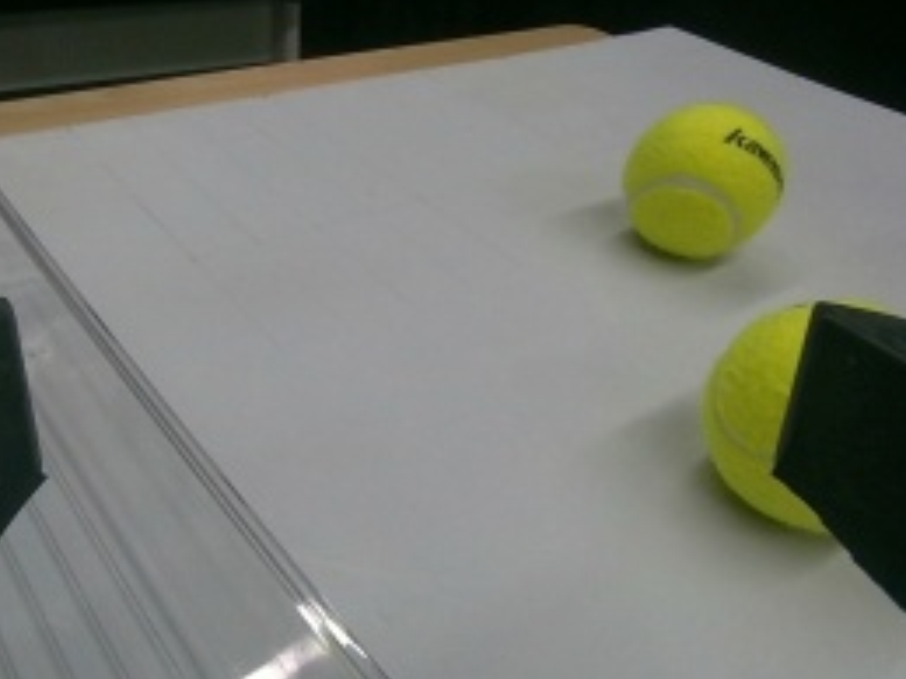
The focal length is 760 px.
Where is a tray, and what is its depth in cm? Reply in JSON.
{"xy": [141, 663], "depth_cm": 17.8}
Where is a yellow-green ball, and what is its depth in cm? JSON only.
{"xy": [746, 390], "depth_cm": 20.6}
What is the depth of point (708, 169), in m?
0.310
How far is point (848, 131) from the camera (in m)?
0.511
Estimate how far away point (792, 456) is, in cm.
8.9
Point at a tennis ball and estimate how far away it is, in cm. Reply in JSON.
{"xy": [704, 159], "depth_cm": 31.0}
